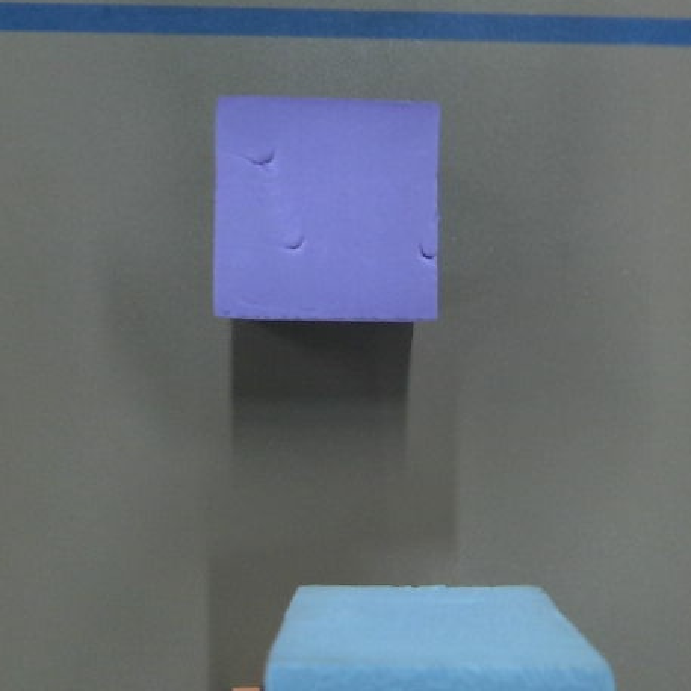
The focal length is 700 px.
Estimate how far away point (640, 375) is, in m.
0.262
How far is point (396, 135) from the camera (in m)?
0.196
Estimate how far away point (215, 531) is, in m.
0.256
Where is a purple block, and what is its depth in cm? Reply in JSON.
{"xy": [324, 180], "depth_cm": 19.5}
